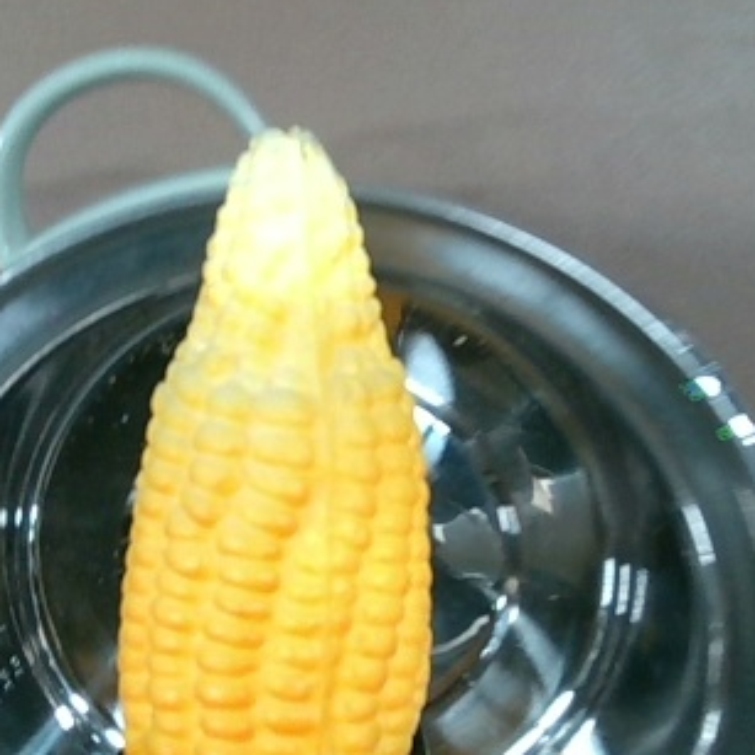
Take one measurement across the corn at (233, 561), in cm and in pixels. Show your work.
Actual size ≈ 3.9 cm
Opposite edges: (129, 561), (426, 561)
Size in pixels = 426 - 129 = 297 px
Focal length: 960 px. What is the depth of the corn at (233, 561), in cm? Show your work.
Depth = focal length × actual size / size in pixels = 960 × 3.9 / 297 = 12.6 cm
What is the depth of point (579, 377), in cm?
22.4
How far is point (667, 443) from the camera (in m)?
0.214
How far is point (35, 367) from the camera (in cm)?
22.9
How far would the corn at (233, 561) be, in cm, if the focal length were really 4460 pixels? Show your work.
Depth = focal length × actual size / size in pixels = 4460 × 3.9 / 297 = 58.6 cm
